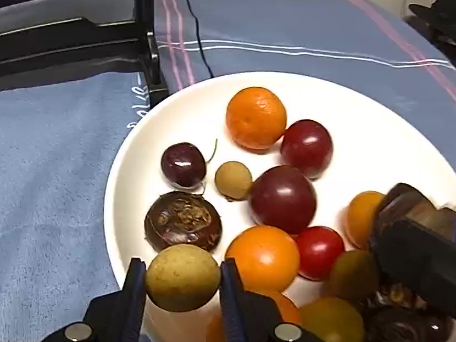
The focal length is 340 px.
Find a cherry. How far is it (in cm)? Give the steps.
Position in the image: (183, 164)
Edge pixels: (165, 176), (203, 157)
Span in the image = √((203 − 165)² + (176 − 157)²) = 42 px
True span ≈ 2.6 cm
Depth = focal length × true span / span in the image = 340 × 2.6 / 42 = 21.0 cm
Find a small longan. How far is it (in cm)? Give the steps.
Position in the image: (233, 180)
Edge pixels: (226, 199), (239, 162)
Span in the image = √((239 − 226)² + (199 − 162)²) = 39 px
True span ≈ 2.4 cm
Depth = focal length × true span / span in the image = 340 × 2.4 / 39 = 20.9 cm
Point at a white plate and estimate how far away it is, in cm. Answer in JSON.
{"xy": [378, 140], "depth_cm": 24.1}
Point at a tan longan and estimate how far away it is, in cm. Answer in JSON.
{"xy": [182, 278], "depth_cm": 11.0}
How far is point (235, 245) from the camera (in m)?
0.154
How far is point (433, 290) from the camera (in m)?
0.068
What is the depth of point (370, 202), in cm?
17.5
